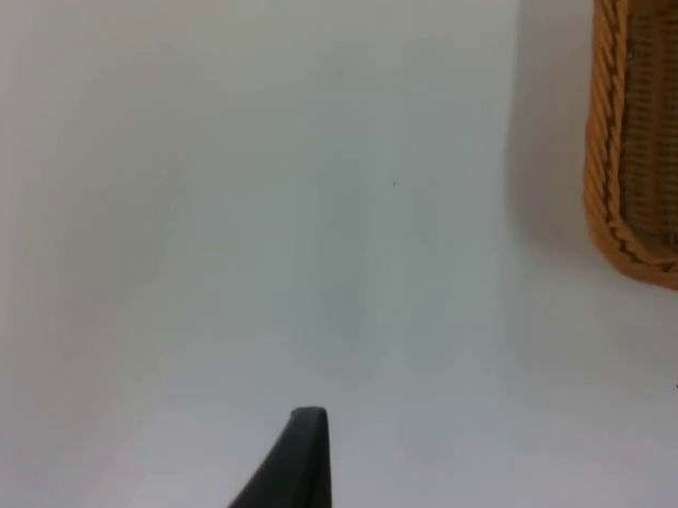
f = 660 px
Question: How far is point (554, 98) away from point (1, 47), in mm? Answer in JSON.
Answer: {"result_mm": 319}

Question: What distance is point (351, 395) from the camera at, in mm? Answer in JSON.
Answer: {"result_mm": 348}

Question: Camera distance of point (49, 267), in mm? Answer in JSON.
Answer: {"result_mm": 360}

